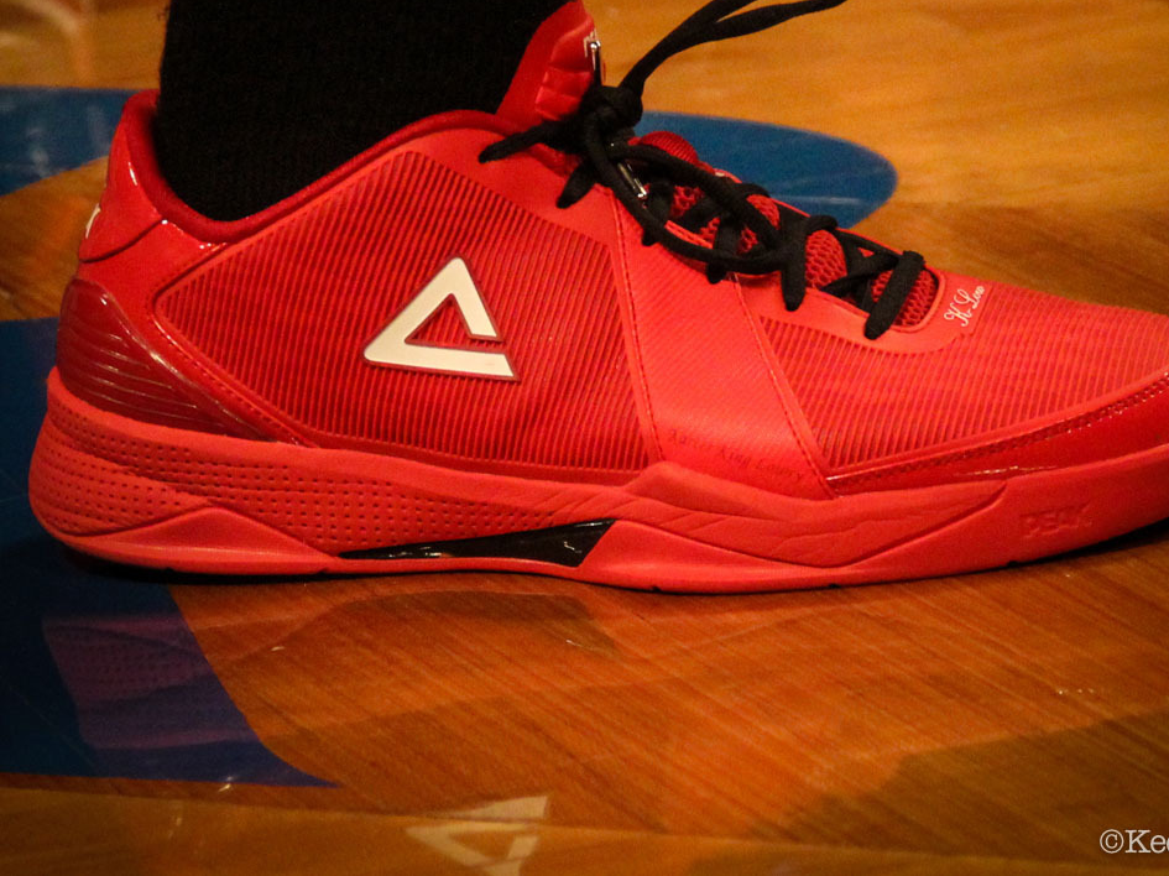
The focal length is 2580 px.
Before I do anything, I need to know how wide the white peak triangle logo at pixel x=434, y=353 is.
3.6 centimetres
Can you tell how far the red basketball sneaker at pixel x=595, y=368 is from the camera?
70.8 centimetres
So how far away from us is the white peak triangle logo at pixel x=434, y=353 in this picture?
70.5 centimetres
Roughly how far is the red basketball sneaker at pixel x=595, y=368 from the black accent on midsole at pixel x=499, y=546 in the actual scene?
5.9 centimetres
